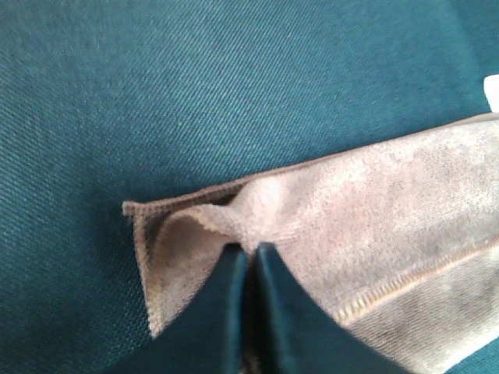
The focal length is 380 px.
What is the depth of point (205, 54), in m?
0.205
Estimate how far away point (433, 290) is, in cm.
20.4
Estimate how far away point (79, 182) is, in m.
0.169
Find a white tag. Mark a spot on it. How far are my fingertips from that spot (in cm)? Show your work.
Where the fingertips would meet: at (247, 271), depth ≈ 12.1 cm
White tag: at (493, 92), depth ≈ 27.3 cm
Forward = object depth - fingertip depth = 27.3 - 12.1 = 15.2 cm
Right of the fingertips ≈ 17.2 cm
Down from the fingertips ≈ -8.6 cm
Straight-line distance = sqrt(forward^2 + right^2 + down^2) = sqrt(15.2^2 + 17.2^2 + (-8.6)^2) = 24.5 cm
